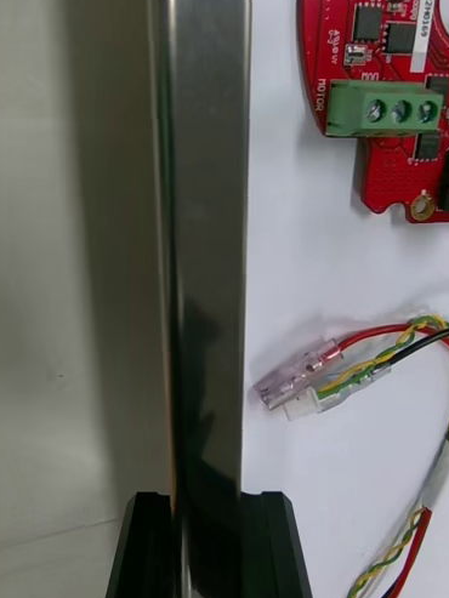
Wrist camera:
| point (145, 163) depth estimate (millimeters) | 92 |
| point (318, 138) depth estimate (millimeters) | 105 |
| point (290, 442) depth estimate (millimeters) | 140 |
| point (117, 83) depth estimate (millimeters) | 84 |
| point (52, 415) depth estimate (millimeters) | 103 |
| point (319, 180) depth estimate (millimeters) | 109 |
